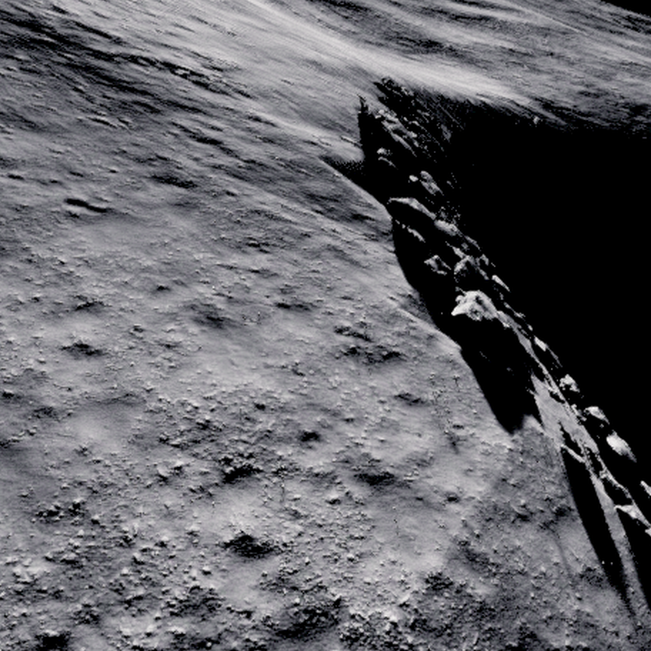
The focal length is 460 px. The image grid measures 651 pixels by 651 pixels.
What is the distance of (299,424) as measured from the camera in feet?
25.1

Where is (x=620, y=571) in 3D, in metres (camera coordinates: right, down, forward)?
(5.10, 4.26, 7.97)

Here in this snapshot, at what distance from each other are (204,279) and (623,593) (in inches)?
371

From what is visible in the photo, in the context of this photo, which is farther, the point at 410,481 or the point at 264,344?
the point at 264,344

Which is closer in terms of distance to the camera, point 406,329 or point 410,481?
point 410,481

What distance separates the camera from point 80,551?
5463 mm

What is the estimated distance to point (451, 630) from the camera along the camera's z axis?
6114 millimetres

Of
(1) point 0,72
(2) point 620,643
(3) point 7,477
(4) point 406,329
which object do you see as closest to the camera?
(3) point 7,477

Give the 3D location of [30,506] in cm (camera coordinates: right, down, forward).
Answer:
(-369, 225, 566)

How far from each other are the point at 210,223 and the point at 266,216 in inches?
61.1

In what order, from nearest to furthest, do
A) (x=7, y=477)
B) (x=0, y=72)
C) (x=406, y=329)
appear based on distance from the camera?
(x=7, y=477) → (x=406, y=329) → (x=0, y=72)

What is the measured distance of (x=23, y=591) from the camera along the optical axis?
16.6 feet

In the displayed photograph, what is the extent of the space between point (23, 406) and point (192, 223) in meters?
5.61

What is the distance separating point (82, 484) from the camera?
236 inches

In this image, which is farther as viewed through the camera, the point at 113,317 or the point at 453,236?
the point at 453,236

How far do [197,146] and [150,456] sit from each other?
996cm

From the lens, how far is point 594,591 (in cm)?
748

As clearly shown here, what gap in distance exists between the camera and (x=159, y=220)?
10.4 metres

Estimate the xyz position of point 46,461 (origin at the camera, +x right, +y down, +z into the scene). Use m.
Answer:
(-3.74, 1.82, 6.07)

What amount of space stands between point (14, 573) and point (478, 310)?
9.52 m

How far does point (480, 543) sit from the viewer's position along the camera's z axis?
7.14m

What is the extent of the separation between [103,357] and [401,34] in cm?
7692

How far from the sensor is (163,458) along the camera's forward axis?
653 centimetres
